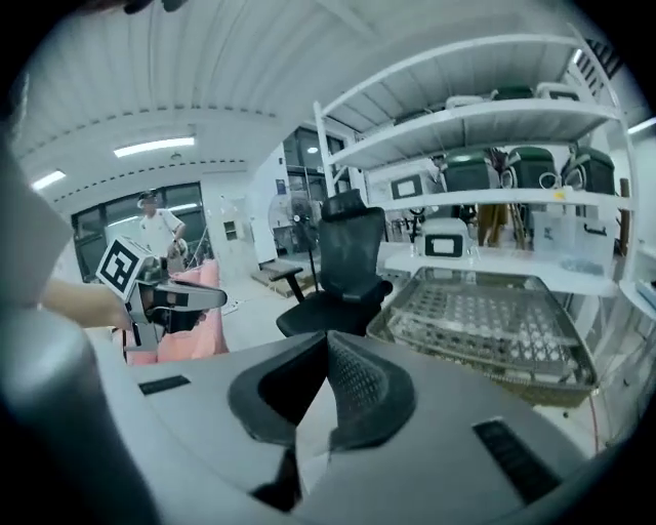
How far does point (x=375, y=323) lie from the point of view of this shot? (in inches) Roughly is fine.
~17 inches
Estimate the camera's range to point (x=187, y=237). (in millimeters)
~2867 millimeters
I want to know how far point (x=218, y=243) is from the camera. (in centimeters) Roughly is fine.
~287 centimeters
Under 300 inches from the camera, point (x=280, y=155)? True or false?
true
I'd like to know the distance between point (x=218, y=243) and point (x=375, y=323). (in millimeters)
~3515 millimeters
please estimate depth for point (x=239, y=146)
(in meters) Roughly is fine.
~2.55 meters
